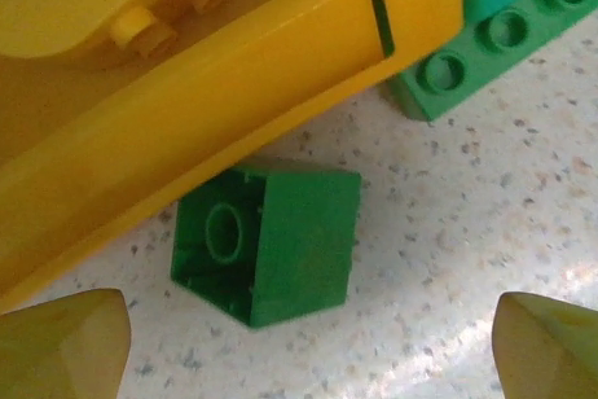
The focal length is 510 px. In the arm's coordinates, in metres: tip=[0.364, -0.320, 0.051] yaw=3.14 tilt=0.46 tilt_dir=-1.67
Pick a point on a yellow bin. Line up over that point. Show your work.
Yellow bin: pixel (25, 161)
Going straight down, the gripper lands at: (307, 296)
Gap right in the image ≈ -0.047 m
Gap up in the image ≈ 0.030 m
Image right, in the arm's axes = (cos(yaw), sin(yaw)) = (cos(3.14), sin(3.14)) = (-1.000, 0.002)
Image up, in the arm's axes = (-sin(yaw), cos(yaw)) = (-0.002, -1.000)
Move = gap right × image right + gap up × image up = -0.047 × (-1.000, 0.002) + 0.030 × (-0.002, -1.000) = (0.047, -0.030) m
New position = tip + move = (0.364, -0.320) + (0.047, -0.030) = (0.411, -0.350) m
Distance to move = √(0.047² + (-0.030)²) = 0.056 m
Lined up already (within 0.02 m)? 0.056 ≥ 0.02, so no
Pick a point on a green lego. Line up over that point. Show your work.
Green lego: pixel (264, 241)
Going straight down, the gripper lands at: (307, 296)
Gap right in the image ≈ -0.008 m
Gap up in the image ≈ 0.013 m
Image right, in the arm's axes = (cos(yaw), sin(yaw)) = (cos(3.14), sin(3.14)) = (-1.000, 0.002)
Image up, in the arm's axes = (-sin(yaw), cos(yaw)) = (-0.002, -1.000)
Move = gap right × image right + gap up × image up = -0.008 × (-1.000, 0.002) + 0.013 × (-0.002, -1.000) = (0.008, -0.013) m
New position = tip + move = (0.364, -0.320) + (0.008, -0.013) = (0.372, -0.333) m
Distance to move = √(0.008² + (-0.013)²) = 0.015 m
Lined up already (within 0.02 m)? 0.015 < 0.02, so yes
